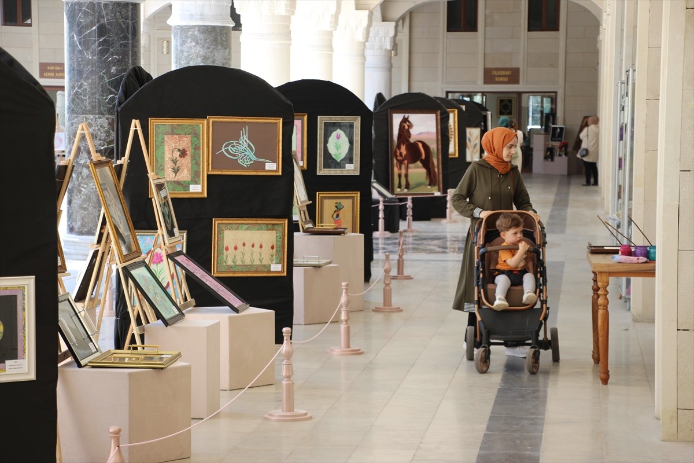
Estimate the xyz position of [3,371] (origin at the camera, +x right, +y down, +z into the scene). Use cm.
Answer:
(-116, 47, 561)

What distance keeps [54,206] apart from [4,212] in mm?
239

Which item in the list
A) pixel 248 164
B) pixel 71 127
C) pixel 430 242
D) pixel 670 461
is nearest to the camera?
pixel 670 461

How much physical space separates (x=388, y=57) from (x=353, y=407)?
35.4 metres

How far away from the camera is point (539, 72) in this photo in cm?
5448

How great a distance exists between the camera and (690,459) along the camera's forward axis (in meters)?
8.14

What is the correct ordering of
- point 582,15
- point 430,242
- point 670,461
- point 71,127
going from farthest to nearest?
point 582,15 > point 430,242 > point 71,127 > point 670,461

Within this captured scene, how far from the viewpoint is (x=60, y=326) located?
7.68 m

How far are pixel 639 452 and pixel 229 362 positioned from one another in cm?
303

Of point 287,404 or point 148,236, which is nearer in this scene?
point 287,404

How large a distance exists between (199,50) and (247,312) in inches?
350

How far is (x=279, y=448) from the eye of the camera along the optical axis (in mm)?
8424

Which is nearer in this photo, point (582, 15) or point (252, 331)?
point (252, 331)

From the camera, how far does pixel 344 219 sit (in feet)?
57.9

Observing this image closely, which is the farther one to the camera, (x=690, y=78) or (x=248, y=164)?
(x=248, y=164)

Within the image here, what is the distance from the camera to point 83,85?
17.5m

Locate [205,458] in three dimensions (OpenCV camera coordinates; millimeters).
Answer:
(-691, 1110, 8130)

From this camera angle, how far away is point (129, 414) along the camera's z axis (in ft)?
24.9

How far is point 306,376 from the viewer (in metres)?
11.1

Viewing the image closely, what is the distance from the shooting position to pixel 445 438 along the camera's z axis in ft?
28.7

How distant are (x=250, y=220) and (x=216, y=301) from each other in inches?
27.0

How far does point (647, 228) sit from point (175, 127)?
443cm

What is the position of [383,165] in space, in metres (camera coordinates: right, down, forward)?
(0.56, -1.01, 25.29)
